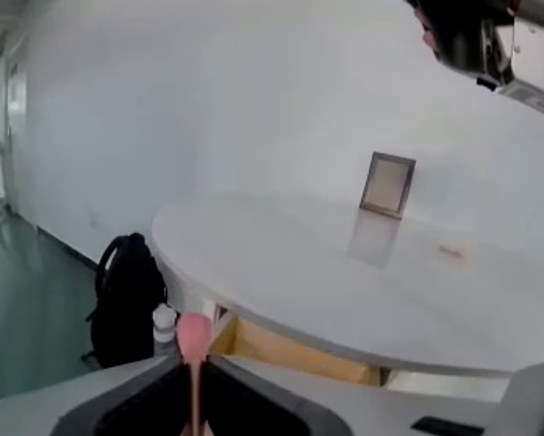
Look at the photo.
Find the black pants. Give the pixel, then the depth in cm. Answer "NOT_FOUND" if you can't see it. NOT_FOUND
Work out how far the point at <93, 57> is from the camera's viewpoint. It's about 91.9 cm away.
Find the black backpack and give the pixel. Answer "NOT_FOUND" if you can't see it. <124, 296>
